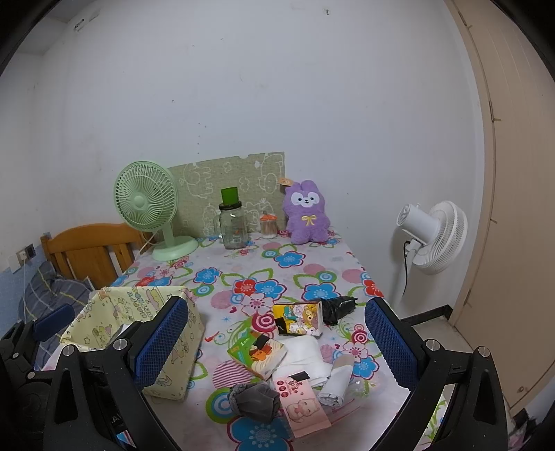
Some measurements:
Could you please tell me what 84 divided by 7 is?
It's 12
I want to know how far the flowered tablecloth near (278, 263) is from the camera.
0.554 m
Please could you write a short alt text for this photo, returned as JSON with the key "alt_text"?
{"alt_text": "A cluttered table with a floral cover against a pale wall, with a fan, a jar and a purple plush toy at the back and black gripper parts in the foreground."}
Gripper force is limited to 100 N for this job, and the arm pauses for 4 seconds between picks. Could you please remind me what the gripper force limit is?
The gripper force is limited to 100 N.
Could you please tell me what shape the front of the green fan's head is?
Round, like a circle
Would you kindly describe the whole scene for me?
A table with a bright floral covering stands against a pale wall, holding a green fan, a jar, a purple plush toy, an open box and various small packets and crumpled items. A white fan stands to the right of the table, and a wooden chair is on the left. Black gripper parts with blue edges fill the lower corners of the view.
